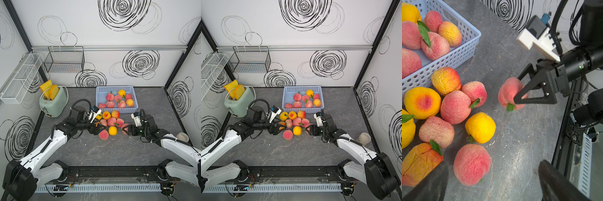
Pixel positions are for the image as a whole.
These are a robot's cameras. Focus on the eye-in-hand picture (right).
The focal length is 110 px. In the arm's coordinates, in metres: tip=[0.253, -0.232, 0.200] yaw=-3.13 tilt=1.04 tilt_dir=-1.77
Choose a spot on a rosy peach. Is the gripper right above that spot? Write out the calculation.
Rosy peach: pixel (472, 164)
Going straight down, the gripper lands at: (470, 169)
Error right in the picture ~ 0.002 m
Error up in the picture ~ 0.008 m
Picture right, in the arm's axes = (cos(yaw), sin(yaw)) = (cos(-3.13), sin(-3.13)) = (-1.000, -0.012)
Picture up, in the arm's axes = (-sin(yaw), cos(yaw)) = (0.012, -1.000)
Move = error right * picture right + error up * picture up = 0.002 * (-1.000, -0.012) + 0.008 * (0.012, -1.000) = (-0.002, -0.008) m
New position = tip + move = (0.253, -0.232) + (-0.002, -0.008) = (0.251, -0.240) m
Distance to move = sqrt((-0.002)**2 + (-0.008)**2) = 0.008 m
Lined up (within 0.02 m)? 0.008 < 0.02, so yes
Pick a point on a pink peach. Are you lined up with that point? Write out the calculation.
Pink peach: pixel (507, 90)
Going straight down, the gripper lands at: (470, 169)
Error right in the picture ~ 0.058 m
Error up in the picture ~ 0.136 m
Picture right, in the arm's axes = (cos(yaw), sin(yaw)) = (cos(-3.13), sin(-3.13)) = (-1.000, -0.012)
Picture up, in the arm's axes = (-sin(yaw), cos(yaw)) = (0.012, -1.000)
Move = error right * picture right + error up * picture up = 0.058 * (-1.000, -0.012) + 0.136 * (0.012, -1.000) = (-0.056, -0.137) m
New position = tip + move = (0.253, -0.232) + (-0.056, -0.137) = (0.197, -0.369) m
Distance to move = sqrt((-0.056)**2 + (-0.137)**2) = 0.148 m
Lined up (within 0.02 m)? 0.148 >= 0.02, so no
